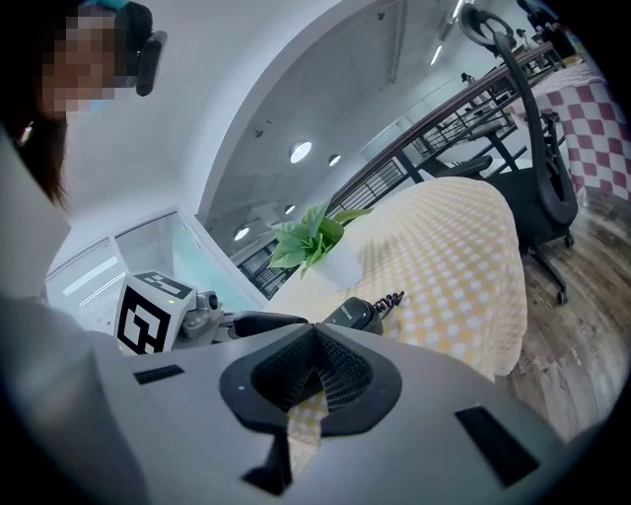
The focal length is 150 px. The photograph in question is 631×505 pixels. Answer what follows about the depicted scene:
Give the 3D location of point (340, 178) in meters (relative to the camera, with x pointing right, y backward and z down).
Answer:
(1.121, -6.130, -3.219)

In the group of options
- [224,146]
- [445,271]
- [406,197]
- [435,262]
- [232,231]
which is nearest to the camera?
[445,271]

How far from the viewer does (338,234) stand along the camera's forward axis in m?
0.295

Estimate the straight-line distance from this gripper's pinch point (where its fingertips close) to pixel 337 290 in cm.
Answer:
25.5

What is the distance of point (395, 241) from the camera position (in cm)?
32.8

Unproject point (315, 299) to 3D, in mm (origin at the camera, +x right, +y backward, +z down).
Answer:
(2, -399, 133)

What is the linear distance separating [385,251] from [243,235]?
446.6cm

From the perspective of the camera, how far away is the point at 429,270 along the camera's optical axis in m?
0.185

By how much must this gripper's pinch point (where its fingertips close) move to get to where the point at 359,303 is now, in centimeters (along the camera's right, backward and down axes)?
(5.8, -5.5, 0.7)

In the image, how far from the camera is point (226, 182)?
3097mm

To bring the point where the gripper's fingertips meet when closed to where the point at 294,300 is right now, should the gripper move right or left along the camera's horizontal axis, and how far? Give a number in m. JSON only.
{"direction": "left", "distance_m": 0.070}

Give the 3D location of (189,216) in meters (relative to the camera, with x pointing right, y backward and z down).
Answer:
(-1.710, -1.654, -0.472)

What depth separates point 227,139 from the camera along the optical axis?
114.6 cm

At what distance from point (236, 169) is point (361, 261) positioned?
3776 millimetres

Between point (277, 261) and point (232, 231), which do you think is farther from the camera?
point (232, 231)

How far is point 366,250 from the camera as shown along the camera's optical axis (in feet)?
1.379

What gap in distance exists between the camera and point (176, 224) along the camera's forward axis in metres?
1.594

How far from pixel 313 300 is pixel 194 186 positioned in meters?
2.189

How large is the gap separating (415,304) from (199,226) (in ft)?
7.622

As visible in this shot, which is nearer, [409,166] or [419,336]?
[419,336]

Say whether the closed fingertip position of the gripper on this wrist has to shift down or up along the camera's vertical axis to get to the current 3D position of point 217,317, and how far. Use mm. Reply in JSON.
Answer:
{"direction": "down", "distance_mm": 23}

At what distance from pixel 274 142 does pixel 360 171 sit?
3207 millimetres

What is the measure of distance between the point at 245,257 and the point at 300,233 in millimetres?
5326

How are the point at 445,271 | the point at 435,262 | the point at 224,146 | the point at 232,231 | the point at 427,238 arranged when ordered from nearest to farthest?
the point at 445,271 < the point at 435,262 < the point at 427,238 < the point at 224,146 < the point at 232,231

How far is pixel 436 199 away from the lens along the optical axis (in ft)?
1.052

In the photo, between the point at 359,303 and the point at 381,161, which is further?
the point at 381,161

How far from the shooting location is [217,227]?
4.021 meters
